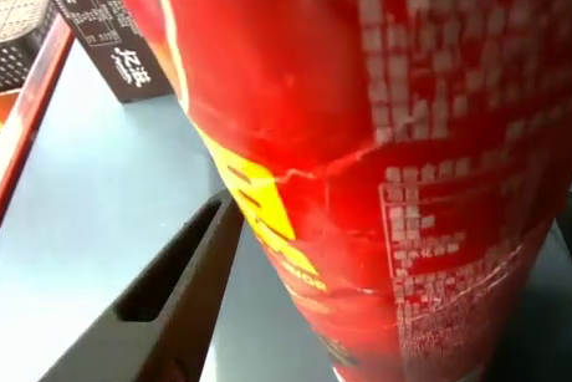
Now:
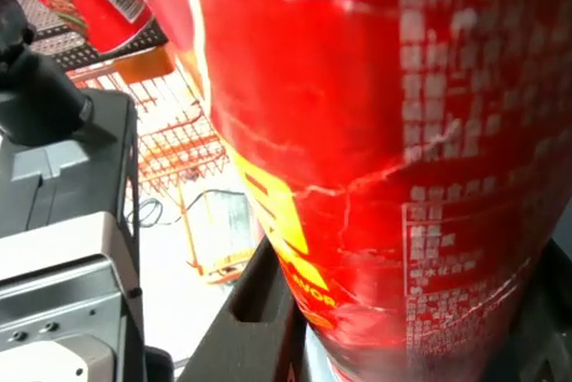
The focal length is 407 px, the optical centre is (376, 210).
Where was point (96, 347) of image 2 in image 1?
out of view
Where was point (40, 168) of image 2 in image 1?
out of view
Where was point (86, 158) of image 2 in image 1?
out of view
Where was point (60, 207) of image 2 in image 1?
out of view
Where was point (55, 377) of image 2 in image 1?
out of view
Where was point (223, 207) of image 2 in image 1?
hidden
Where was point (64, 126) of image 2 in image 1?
out of view
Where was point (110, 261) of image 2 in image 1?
out of view
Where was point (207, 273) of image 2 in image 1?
hidden
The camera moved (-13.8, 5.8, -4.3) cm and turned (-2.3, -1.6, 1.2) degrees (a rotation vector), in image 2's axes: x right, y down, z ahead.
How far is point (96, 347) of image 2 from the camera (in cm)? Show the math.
Match in image 1: out of view, so can't triangulate
Depth by eye ≈ 33.3 cm
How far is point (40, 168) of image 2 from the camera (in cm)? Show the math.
Match in image 1: out of view, so can't triangulate
Depth by eye ≈ 42.7 cm
